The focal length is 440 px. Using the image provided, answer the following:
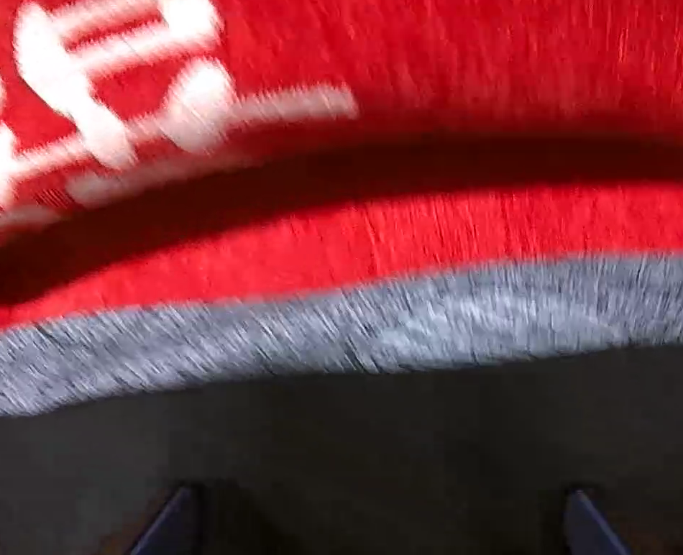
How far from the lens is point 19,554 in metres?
0.111

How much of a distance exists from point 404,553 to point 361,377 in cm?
5.7

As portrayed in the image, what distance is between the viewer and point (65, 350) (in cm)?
14.4

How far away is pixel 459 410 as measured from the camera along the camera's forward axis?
0.131m

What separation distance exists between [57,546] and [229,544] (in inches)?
2.83

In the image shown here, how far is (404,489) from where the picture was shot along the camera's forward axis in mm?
123

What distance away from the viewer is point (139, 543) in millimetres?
80

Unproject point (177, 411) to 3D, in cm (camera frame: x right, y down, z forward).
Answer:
(-5.7, 4.4, 13.9)

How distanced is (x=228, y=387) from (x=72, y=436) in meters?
0.069

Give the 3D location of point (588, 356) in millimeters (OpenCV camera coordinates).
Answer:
(81, 24, 128)

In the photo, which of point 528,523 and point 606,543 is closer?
point 606,543

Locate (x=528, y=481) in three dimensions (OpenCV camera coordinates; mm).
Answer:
(59, 63, 119)

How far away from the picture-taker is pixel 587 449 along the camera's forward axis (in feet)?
0.390

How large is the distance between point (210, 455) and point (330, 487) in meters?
0.041

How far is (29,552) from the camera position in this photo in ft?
0.367

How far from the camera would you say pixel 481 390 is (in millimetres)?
131

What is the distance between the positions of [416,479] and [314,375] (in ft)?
0.150

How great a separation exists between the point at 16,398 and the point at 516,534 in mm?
193

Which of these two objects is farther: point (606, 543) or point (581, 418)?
point (581, 418)

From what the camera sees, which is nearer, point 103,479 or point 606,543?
point 606,543

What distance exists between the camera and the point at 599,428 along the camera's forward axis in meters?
0.121
